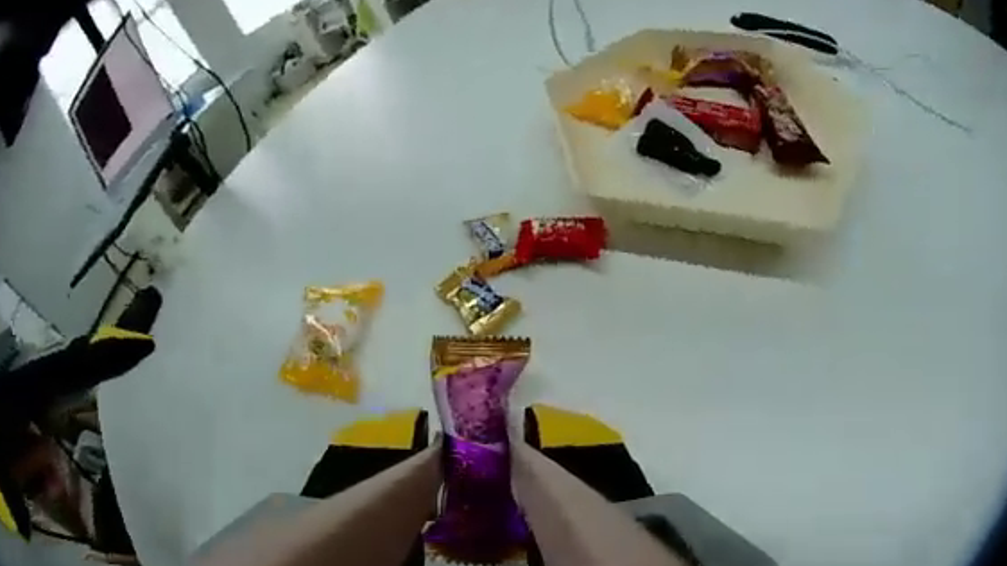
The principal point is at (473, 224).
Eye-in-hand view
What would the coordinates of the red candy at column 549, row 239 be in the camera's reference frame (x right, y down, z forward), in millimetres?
[35, 3, 181]
